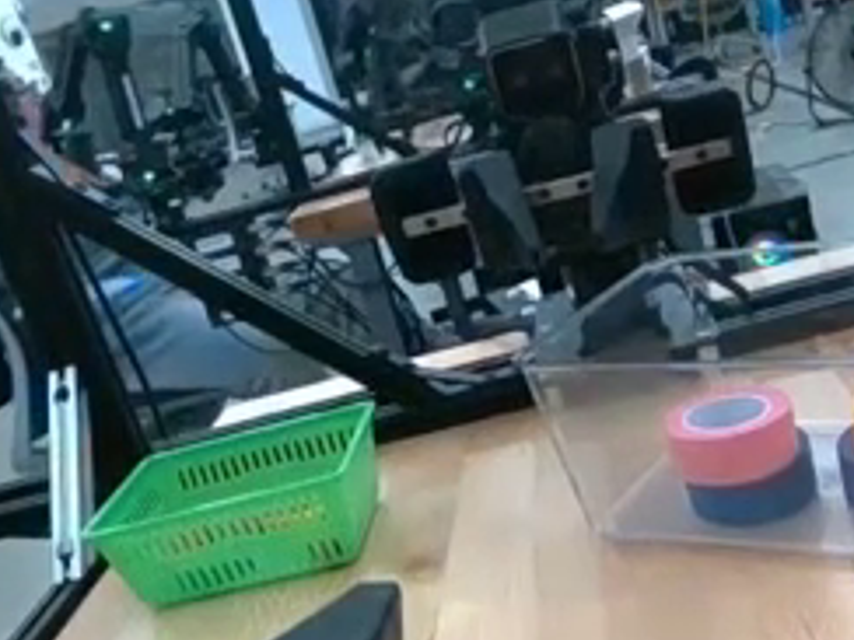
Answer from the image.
Sharing only one half of the picture, right or left, which half would mostly leave out the pink tape roll seen at 733,431?
left

If you guide a person sharing the camera's view toward the green basket seen at 243,512 by clock directions, with 12 straight ahead, is it closer to 3 o'clock or 9 o'clock?
9 o'clock

